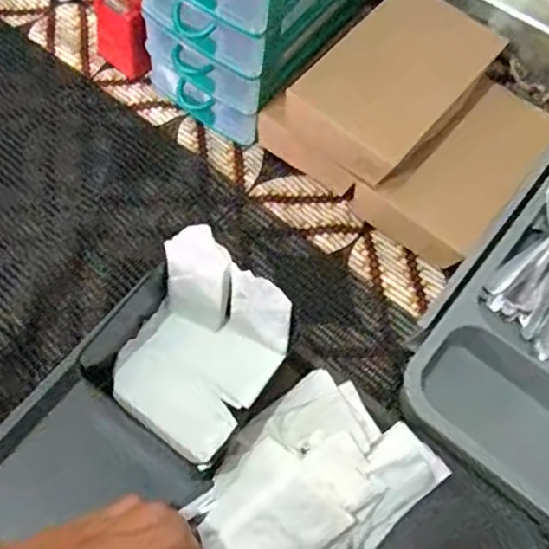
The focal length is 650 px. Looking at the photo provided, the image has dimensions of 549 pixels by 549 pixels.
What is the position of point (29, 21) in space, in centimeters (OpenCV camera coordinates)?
(-26.6, -27.5, 65.7)

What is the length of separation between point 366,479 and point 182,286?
0.185 metres

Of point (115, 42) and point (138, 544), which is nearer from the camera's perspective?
point (138, 544)

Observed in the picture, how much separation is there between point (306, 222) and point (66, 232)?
0.714ft

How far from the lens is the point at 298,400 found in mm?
491

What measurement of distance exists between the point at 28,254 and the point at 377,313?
308mm

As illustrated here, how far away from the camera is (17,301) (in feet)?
1.765

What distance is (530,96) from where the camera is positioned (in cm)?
63.0

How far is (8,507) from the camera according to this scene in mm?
460

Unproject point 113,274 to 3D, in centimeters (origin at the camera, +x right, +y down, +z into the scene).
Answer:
(-14.1, 0.0, 55.5)

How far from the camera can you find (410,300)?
578mm

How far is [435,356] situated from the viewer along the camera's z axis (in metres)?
0.542

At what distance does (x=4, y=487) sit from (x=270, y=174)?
350 millimetres

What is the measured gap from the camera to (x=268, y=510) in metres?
0.441

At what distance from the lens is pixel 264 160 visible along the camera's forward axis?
62.1 centimetres

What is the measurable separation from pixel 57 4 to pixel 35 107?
0.129 m

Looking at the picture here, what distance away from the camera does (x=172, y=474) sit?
19.12 inches

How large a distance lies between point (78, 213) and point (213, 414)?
0.217 m

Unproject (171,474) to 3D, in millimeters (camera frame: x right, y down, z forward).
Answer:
(-78, 147, 485)
